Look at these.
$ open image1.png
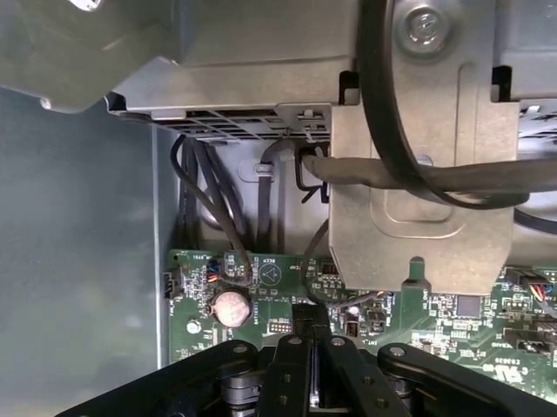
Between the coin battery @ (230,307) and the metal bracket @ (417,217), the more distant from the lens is the coin battery.
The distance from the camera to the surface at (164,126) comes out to 14.1 cm.
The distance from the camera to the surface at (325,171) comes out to 9.2 cm.
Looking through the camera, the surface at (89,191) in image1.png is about 14.2 cm away.
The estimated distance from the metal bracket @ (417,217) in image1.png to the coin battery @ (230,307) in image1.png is 12.3 cm.
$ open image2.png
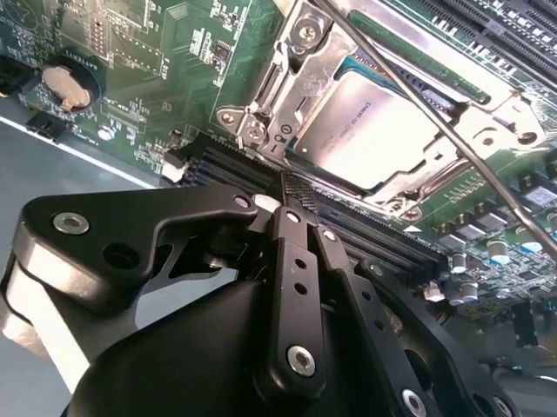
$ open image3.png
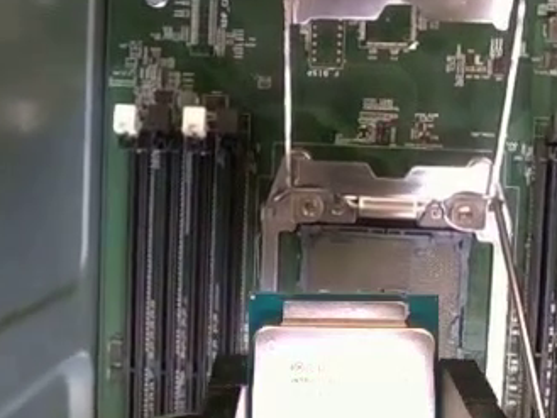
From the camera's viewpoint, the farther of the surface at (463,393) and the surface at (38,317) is the surface at (38,317).
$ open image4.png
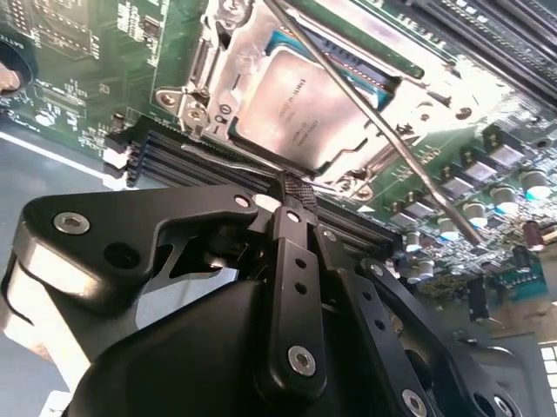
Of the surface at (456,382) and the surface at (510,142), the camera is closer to the surface at (456,382).
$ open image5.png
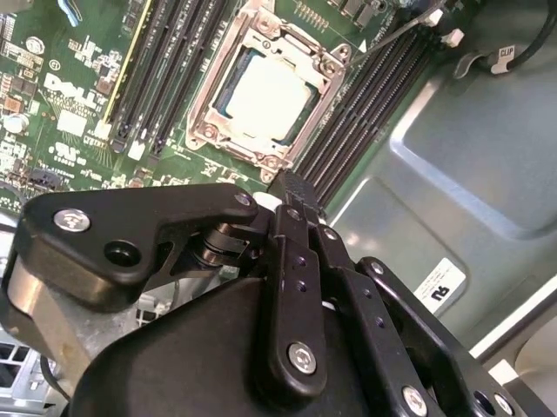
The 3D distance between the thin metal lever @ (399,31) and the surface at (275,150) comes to 10.1 cm.
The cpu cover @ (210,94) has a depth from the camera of 20.4 cm.
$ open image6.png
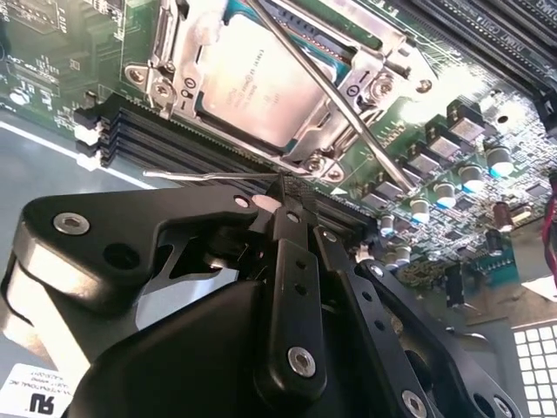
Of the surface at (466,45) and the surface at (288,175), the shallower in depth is the surface at (466,45).
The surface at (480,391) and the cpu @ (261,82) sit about 11.1 cm from each other.
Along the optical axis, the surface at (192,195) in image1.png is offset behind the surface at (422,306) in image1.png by 3.0 cm.
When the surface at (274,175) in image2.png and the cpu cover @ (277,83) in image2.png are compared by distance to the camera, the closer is the cpu cover @ (277,83) in image2.png.
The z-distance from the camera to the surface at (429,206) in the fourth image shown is 14.9 cm.
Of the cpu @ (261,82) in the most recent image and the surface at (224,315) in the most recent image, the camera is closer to the surface at (224,315) in the most recent image.
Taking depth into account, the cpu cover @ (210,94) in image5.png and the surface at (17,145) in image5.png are 11.7 cm apart.
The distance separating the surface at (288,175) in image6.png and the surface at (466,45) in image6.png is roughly 8.7 cm.
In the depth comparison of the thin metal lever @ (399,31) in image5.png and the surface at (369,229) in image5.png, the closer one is the thin metal lever @ (399,31) in image5.png.
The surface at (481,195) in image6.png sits 15.2 cm from the camera.
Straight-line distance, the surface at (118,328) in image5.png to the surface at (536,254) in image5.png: 15.5 cm.
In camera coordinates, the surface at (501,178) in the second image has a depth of 13.3 cm.
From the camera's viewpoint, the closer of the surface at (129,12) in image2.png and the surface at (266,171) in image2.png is the surface at (129,12) in image2.png.
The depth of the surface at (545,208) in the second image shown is 13.8 cm.
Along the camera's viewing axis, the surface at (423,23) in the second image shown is 9.6 cm out.
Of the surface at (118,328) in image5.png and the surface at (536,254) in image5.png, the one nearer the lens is the surface at (118,328) in image5.png.
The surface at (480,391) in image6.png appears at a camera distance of 8.3 cm.
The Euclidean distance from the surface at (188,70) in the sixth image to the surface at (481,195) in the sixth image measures 13.3 cm.
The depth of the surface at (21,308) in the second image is 7.1 cm.
